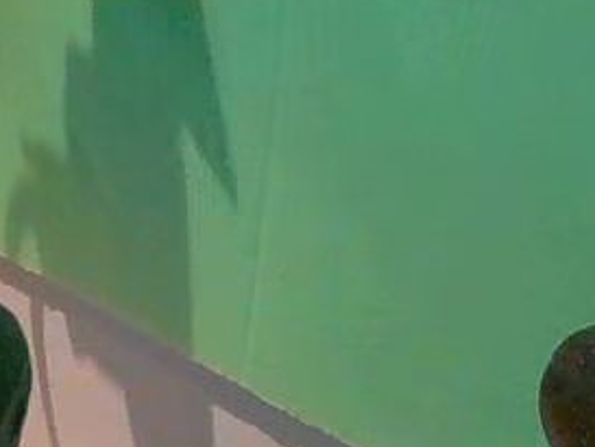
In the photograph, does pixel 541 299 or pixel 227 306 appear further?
pixel 227 306

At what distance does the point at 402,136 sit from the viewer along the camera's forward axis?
0.26 meters

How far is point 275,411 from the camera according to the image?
15.40 inches

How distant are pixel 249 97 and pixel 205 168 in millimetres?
40

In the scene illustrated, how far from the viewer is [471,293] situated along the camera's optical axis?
28.2 centimetres

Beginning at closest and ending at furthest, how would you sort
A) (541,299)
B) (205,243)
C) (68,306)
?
(541,299), (205,243), (68,306)

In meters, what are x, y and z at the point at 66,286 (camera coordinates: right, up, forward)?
(-0.111, -0.030, 0.416)

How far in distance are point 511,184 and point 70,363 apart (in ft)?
0.98

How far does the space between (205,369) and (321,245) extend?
0.409 ft

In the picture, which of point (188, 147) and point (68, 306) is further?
point (68, 306)

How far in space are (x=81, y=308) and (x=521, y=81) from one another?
26.3 centimetres

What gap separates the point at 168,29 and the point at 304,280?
98 millimetres

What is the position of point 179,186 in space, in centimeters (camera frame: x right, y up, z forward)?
(-4.4, 1.3, 32.7)

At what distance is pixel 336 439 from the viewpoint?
0.38 meters

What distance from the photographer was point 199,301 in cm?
36.2

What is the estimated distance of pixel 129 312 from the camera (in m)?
0.40

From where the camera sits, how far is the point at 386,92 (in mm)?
258

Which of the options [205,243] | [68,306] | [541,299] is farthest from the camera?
[68,306]

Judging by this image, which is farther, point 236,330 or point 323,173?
point 236,330

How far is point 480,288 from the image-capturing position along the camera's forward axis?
27.9 centimetres

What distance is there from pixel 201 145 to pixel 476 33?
110mm

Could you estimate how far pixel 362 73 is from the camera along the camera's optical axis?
0.26 metres

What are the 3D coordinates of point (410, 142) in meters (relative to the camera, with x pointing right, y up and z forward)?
(0.032, 0.023, 0.263)
